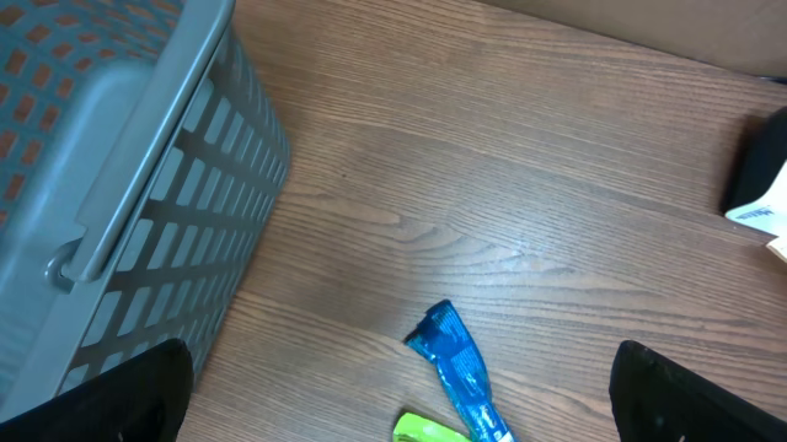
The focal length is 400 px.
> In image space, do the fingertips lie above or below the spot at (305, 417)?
above
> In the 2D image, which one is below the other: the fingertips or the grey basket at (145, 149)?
the fingertips
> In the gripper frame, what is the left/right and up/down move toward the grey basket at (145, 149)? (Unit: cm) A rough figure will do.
left: 9 cm, then up: 3 cm
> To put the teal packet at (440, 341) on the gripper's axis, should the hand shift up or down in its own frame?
down
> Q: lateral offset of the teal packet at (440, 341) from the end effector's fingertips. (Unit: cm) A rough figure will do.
right: 4 cm
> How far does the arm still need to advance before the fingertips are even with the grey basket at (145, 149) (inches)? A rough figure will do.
about 3 in
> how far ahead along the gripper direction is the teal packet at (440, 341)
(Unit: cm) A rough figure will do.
about 22 cm
